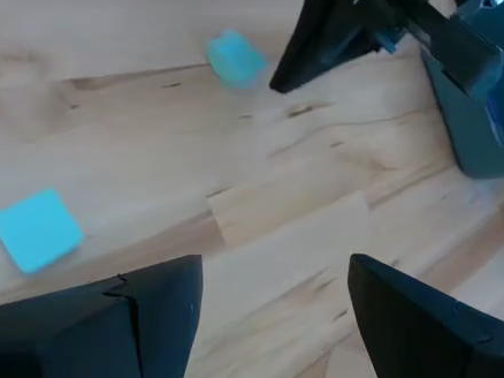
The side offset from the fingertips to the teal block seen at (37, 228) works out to 102 millimetres to the left.
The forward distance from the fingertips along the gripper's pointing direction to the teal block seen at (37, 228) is 56 millimetres.
